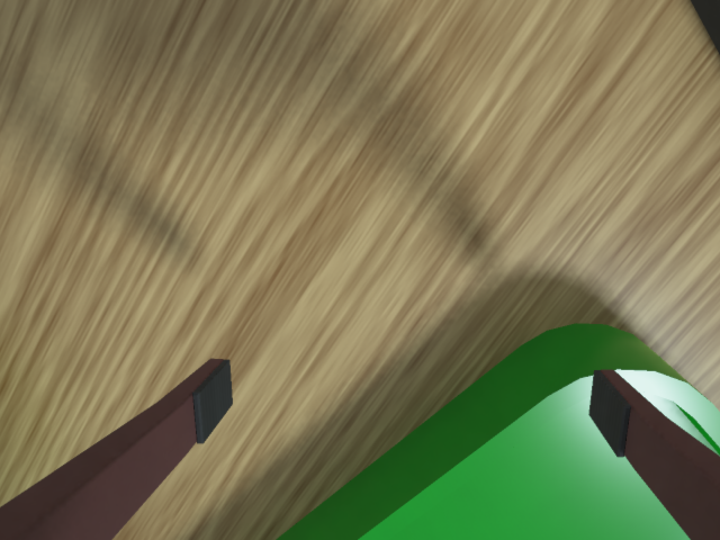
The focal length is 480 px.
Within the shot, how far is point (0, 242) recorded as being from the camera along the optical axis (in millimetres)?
176

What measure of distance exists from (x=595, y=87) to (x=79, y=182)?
6.66 inches

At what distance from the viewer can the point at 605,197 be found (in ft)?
0.491

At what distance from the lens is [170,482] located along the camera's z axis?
197mm

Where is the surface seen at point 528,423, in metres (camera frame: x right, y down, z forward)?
(0.049, 0.045, 0.136)

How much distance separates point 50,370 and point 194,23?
135mm

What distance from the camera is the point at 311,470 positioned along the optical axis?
0.621ft

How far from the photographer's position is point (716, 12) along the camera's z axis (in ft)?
0.410

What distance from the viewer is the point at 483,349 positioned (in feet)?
0.552

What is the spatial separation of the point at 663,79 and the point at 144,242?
0.577 feet

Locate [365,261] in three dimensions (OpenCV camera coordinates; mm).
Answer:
(2, -3, 164)

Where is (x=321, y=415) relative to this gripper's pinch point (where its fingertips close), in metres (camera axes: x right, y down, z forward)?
(-0.028, 0.024, 0.057)

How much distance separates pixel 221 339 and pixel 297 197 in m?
0.060

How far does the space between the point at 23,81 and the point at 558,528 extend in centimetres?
24.5

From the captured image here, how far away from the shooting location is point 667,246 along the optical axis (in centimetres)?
15.2

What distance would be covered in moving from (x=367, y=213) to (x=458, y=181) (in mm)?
32

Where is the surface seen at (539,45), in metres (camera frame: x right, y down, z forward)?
(0.054, -0.068, 0.140)

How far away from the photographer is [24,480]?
0.668 ft

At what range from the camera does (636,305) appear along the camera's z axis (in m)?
0.158
